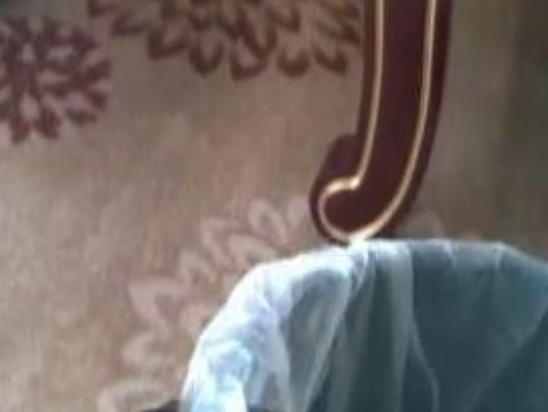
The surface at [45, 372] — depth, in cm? 54.4 cm
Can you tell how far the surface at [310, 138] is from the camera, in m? 0.834 m
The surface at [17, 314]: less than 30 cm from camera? no
